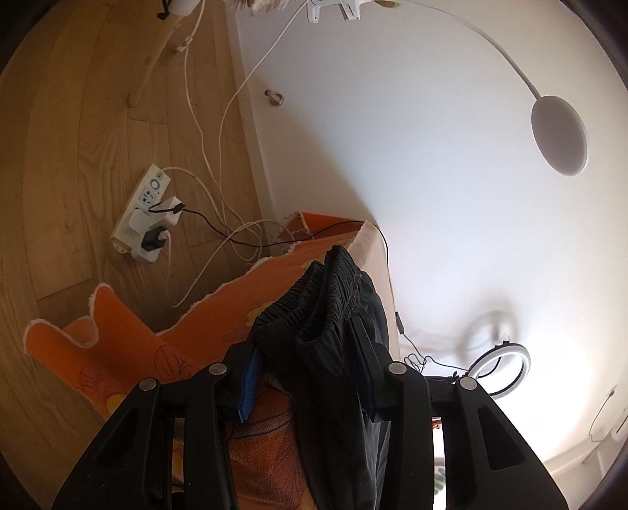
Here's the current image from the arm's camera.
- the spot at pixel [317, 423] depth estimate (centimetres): 8.1
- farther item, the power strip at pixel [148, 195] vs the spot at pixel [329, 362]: power strip at pixel [148, 195]
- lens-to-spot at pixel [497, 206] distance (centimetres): 50.1
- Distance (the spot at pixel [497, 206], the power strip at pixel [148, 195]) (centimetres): 78.9
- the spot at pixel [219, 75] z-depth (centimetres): 54.1
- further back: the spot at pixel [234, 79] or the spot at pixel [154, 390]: spot at pixel [234, 79]
